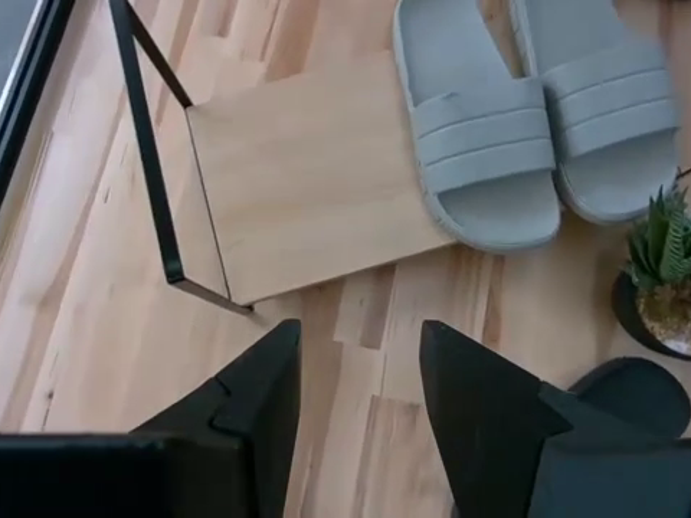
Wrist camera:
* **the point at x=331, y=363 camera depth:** 43.1 centimeters
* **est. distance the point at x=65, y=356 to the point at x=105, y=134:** 23.1 centimeters
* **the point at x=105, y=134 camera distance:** 48.2 centimeters
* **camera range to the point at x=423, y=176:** 39.1 centimeters
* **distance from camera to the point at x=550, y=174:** 38.4 centimeters
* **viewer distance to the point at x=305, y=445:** 41.7 centimeters
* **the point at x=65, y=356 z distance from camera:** 43.5 centimeters
